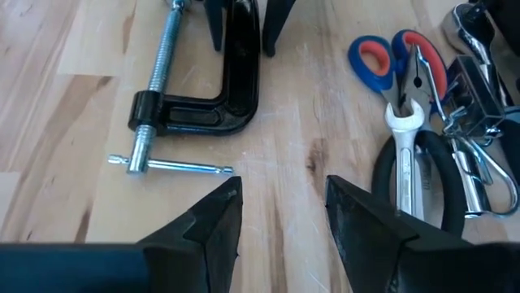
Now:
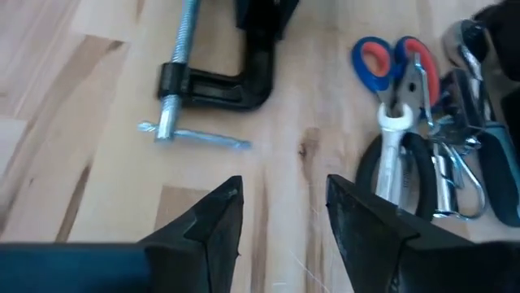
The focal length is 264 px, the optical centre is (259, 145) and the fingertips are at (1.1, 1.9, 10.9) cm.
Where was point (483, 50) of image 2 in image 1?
[487, 33]
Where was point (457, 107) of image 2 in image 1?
[470, 96]
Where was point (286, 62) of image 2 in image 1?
[280, 73]
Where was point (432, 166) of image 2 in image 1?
[454, 163]
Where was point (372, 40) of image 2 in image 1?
[368, 38]
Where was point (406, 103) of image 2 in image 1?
[414, 100]
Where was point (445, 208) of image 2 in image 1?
[475, 208]
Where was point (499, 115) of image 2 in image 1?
[516, 98]
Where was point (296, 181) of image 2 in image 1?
[308, 198]
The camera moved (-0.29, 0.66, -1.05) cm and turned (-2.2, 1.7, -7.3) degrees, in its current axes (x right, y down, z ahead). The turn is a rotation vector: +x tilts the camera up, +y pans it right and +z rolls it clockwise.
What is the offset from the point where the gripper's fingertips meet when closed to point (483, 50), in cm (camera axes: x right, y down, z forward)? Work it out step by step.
In image 1: (487, 33)
Lens distortion: small
Without the rotation = (487, 33) rotated by (2.2, -1.7, 7.3) degrees = (490, 53)
Shift in x = 490 − 483 = 7 px, too small to triangulate
Estimated depth ≈ 24.9 cm
Right of the camera ≈ 21.4 cm
Down from the camera ≈ -9.0 cm
From the fingertips = (right, down, depth) − fingertips = (21.4, -9.0, 24.9) − (1.1, 1.9, 10.9) = (20.3, -10.9, 14.0) cm
Between the fingers? no
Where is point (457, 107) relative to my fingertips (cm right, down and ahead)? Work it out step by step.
In image 1: (470, 96)
Lens distortion: small
Without the rotation = (470, 96) rotated by (2.2, -1.7, 7.3) degrees = (464, 113)
Shift in x = 464 − 457 = 7 px, too small to triangulate
Estimated depth ≈ 20.7 cm
Right of the camera ≈ 15.8 cm
Down from the camera ≈ -3.0 cm
From the fingertips = (right, down, depth) − fingertips = (15.8, -3.0, 20.7) − (1.1, 1.9, 10.9) = (14.7, -4.9, 9.8) cm
Between the fingers? no
